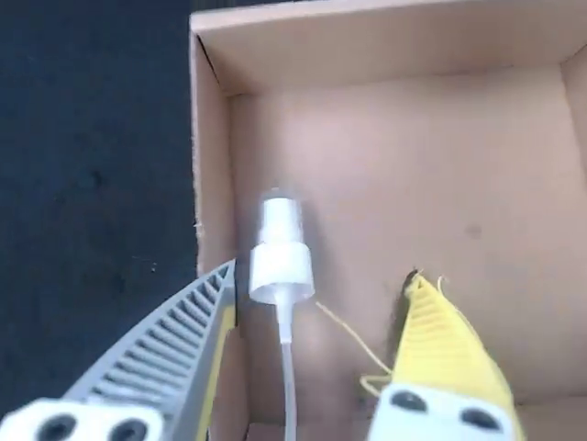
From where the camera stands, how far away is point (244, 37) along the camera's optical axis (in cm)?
14.8

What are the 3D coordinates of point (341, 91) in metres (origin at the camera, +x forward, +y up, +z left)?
(0.184, 0.054, -0.026)

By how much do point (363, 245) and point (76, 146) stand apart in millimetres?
135

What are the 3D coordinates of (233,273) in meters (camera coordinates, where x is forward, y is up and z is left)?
(0.123, -0.017, 0.015)

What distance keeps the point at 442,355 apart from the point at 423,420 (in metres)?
0.024

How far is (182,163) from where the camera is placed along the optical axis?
18.5 centimetres

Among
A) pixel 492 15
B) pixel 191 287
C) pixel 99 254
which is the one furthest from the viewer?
pixel 99 254

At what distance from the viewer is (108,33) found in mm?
198

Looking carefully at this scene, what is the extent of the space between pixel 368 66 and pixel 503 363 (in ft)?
0.420

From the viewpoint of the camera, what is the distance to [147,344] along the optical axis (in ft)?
0.300

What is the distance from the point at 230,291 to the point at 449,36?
0.403 ft

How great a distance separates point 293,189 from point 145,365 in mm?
106

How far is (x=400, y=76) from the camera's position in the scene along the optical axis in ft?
0.593

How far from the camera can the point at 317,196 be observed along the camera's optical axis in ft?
0.582

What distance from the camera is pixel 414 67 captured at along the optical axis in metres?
0.174

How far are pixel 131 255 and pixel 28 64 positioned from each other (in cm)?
10.7

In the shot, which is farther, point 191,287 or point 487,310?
point 487,310

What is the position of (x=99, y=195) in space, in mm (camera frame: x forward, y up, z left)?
(185, 9, 81)

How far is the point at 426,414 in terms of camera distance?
7.3 centimetres

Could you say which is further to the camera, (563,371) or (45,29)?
(45,29)

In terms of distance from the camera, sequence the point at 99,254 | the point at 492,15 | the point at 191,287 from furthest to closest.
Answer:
1. the point at 99,254
2. the point at 492,15
3. the point at 191,287

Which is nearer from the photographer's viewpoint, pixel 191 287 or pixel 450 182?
pixel 191 287

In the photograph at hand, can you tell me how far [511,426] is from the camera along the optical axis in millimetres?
70
